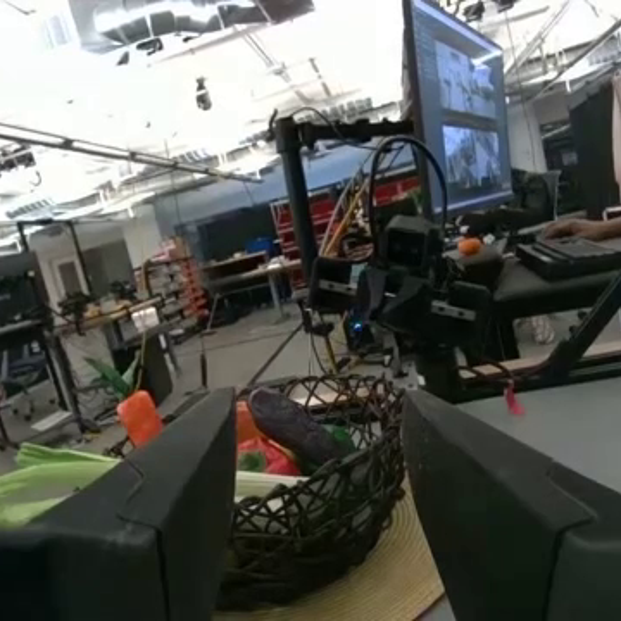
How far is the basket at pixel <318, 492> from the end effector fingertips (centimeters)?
About 29.4 cm

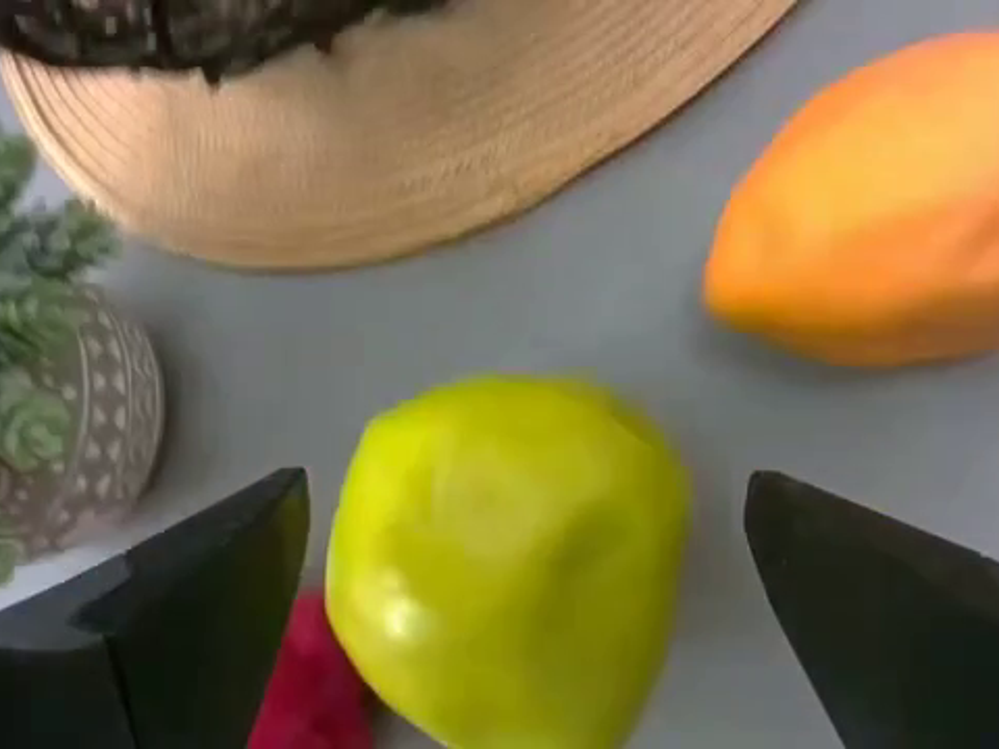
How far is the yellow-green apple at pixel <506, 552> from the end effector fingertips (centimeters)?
About 1.0 cm

